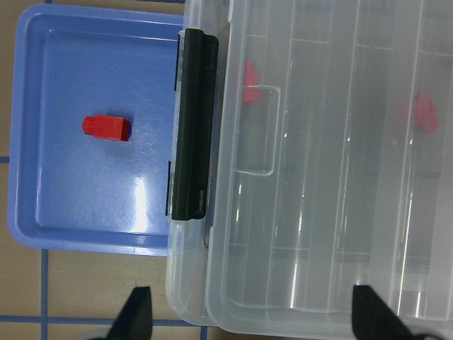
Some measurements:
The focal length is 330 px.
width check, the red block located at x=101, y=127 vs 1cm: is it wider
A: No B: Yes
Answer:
B
